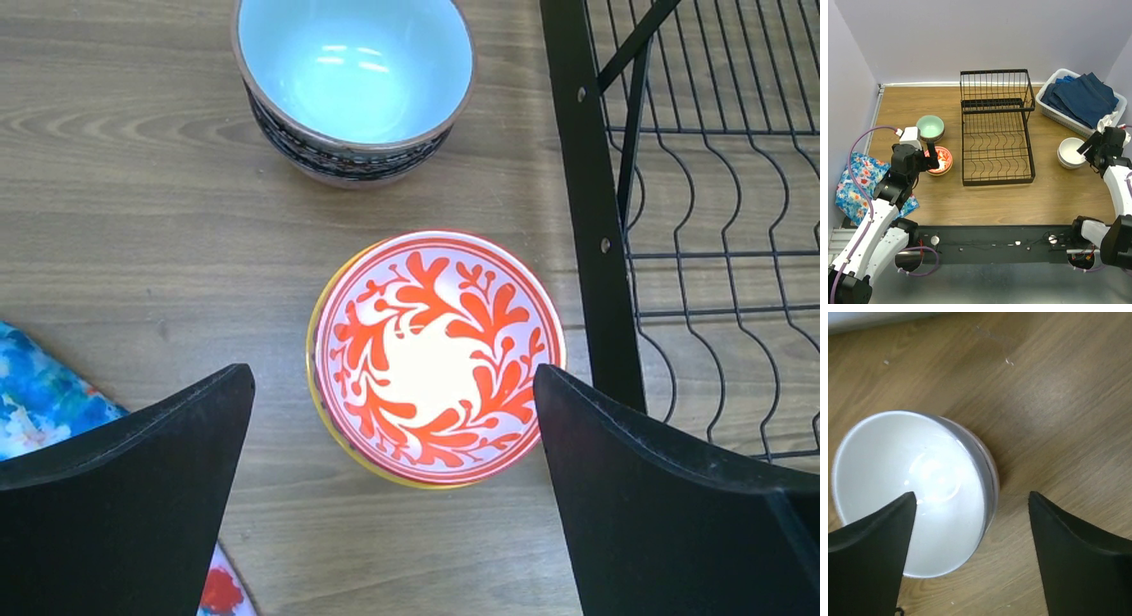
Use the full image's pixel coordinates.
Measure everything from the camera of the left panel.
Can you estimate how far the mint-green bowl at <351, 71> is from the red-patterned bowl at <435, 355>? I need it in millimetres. 161 mm
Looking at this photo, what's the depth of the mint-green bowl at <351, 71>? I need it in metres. 0.274 m
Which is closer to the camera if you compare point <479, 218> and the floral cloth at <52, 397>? the floral cloth at <52, 397>
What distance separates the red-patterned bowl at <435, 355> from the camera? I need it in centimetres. 27.0 cm
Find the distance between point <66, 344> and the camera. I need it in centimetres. 28.1 cm
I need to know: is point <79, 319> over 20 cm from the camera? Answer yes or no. yes
